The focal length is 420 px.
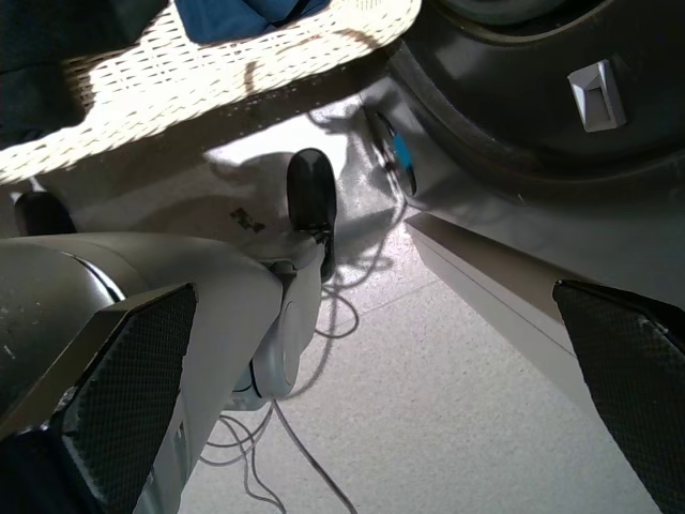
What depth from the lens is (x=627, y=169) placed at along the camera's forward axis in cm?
16.4

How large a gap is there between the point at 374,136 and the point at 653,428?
1.696ft

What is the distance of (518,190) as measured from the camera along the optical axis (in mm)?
251

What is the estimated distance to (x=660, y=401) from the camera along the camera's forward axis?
0.077 meters

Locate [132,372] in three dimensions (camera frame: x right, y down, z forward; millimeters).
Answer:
(-37, 21, 75)

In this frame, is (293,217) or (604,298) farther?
(293,217)

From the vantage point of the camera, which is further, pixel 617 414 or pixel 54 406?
pixel 617 414

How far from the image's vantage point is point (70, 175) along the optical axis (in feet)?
1.842

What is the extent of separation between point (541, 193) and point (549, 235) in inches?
0.97

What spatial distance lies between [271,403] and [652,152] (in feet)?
1.972

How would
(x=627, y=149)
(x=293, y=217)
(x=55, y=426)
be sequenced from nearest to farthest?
(x=55, y=426) → (x=627, y=149) → (x=293, y=217)

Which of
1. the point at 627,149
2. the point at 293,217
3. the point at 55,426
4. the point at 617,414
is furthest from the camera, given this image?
the point at 293,217

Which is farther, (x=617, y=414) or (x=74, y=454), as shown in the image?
(x=617, y=414)

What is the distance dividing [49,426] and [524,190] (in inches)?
9.72

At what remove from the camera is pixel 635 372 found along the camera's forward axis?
8.3cm

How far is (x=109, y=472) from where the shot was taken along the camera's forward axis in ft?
0.217

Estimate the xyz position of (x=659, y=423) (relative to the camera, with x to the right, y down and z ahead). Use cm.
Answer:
(6.0, 3.2, 7.8)

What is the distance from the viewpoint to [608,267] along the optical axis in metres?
0.193

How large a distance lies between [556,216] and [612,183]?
0.050m

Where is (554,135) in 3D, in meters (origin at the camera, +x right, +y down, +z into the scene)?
(0.105, -0.059, 0.204)

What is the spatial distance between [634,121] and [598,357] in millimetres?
107

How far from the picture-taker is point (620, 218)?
173 millimetres

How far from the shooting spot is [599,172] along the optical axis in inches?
7.09
